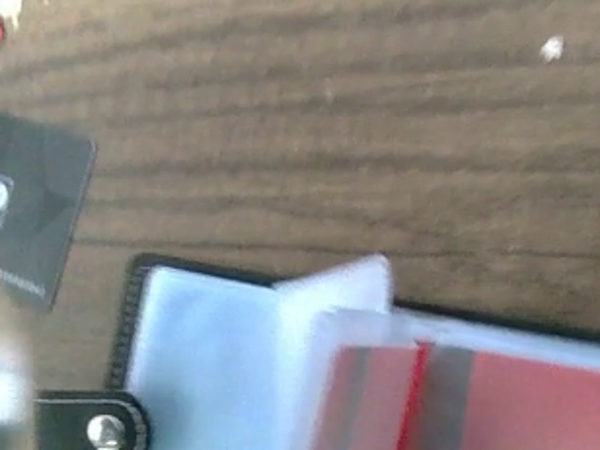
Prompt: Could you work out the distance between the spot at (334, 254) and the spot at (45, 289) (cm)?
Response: 9.6

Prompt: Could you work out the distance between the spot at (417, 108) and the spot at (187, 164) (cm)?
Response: 6.8

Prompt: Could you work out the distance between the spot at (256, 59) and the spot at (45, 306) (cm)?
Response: 9.8

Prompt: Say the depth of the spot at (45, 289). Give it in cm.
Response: 23.7

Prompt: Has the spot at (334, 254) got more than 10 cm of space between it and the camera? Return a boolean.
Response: true

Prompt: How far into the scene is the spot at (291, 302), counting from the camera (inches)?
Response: 7.6

